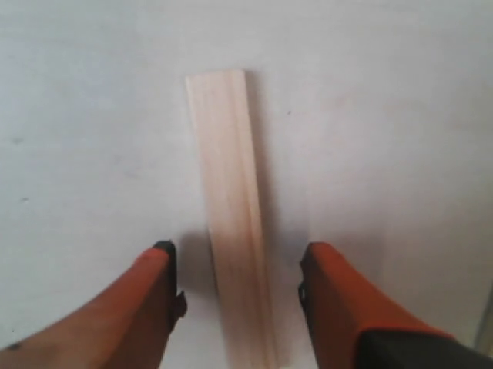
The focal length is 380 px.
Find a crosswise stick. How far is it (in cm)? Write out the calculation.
Location: (216, 94)
Opposite edges: (209, 224), (259, 218)
Apparent size = √((259 - 209)² + (224 - 218)²) = 50 px
Actual size ≈ 1.6 cm
Depth = focal length × actual size / apparent size = 380 × 1.6 / 50 = 12.2 cm
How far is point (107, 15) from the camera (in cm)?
11.3
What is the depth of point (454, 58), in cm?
12.6
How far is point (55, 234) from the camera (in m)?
0.125
